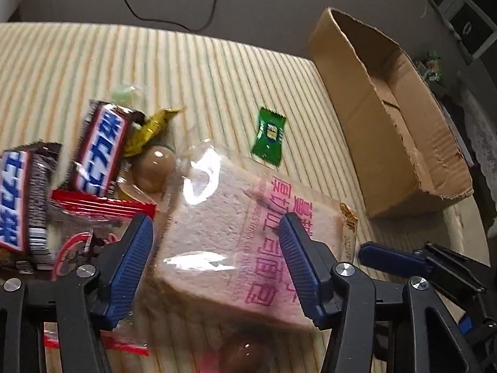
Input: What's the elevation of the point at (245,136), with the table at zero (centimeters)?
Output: It's 0.0 cm up.
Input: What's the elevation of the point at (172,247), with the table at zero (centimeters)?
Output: It's 3.5 cm up.
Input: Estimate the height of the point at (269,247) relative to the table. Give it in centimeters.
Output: It's 3.8 cm up.
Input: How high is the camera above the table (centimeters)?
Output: The camera is at 14.6 cm.
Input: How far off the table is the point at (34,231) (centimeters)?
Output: It's 1.6 cm up.
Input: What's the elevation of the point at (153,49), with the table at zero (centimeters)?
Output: It's 0.0 cm up.
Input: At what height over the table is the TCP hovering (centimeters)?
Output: The drop is 2.5 cm.
